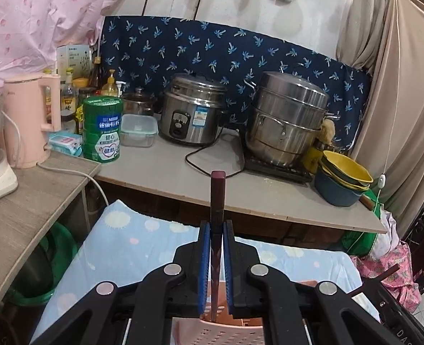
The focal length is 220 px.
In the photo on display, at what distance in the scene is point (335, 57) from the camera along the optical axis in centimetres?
98.7

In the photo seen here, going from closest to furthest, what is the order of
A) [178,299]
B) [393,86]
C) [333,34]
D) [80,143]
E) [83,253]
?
[178,299] → [83,253] → [80,143] → [393,86] → [333,34]

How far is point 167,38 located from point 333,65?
83.9cm

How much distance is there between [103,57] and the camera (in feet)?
3.09

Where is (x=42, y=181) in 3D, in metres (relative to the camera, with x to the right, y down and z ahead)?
(-0.426, 0.023, 0.433)

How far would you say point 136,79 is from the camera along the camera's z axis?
1025 millimetres

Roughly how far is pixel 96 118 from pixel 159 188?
26.6 cm

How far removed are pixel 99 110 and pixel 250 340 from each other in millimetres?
612

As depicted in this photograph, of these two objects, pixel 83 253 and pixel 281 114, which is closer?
pixel 83 253

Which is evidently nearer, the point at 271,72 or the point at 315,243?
the point at 271,72

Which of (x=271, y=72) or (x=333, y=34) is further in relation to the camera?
(x=333, y=34)

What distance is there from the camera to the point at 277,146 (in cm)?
75.1

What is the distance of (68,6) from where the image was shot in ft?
1.82

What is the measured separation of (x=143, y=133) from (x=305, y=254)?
634 mm

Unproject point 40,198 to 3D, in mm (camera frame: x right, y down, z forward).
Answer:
(-386, 62, 385)

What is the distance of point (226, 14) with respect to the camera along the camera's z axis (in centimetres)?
91.6

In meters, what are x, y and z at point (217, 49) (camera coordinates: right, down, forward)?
(0.023, -0.568, 0.913)

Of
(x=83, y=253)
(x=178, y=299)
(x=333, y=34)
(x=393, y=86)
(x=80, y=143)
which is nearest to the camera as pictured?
(x=178, y=299)

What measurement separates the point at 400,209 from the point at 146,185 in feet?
4.52

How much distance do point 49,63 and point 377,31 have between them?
1.56 m

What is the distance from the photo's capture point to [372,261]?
2.428 feet

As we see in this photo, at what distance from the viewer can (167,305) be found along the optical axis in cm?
6.3

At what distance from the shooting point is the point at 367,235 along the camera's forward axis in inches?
30.75
